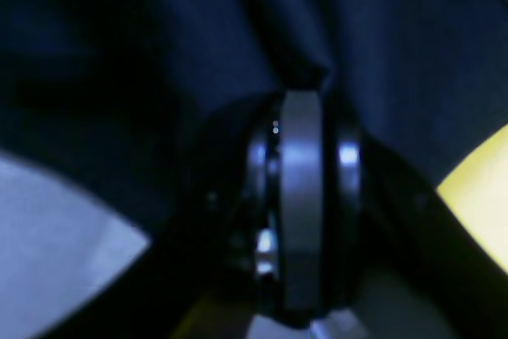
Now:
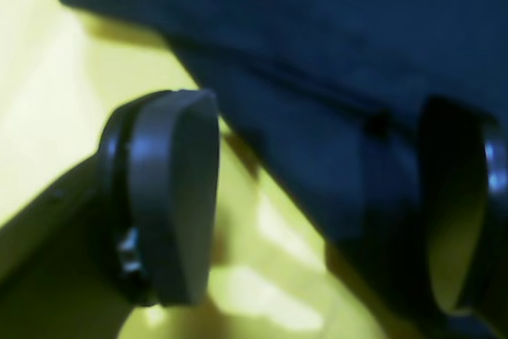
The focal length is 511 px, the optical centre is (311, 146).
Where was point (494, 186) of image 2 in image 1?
on the gripper
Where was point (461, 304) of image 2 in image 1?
on the gripper
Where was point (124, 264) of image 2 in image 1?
on the gripper
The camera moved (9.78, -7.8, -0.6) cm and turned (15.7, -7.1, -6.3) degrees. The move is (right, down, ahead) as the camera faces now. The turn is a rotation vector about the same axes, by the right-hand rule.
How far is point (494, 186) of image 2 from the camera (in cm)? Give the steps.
In image 1: it moves with the camera, so can't triangulate
Depth ~ 8.0 cm
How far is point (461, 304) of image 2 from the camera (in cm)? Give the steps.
In image 1: it moves with the camera, so can't triangulate
Depth ~ 9.3 cm
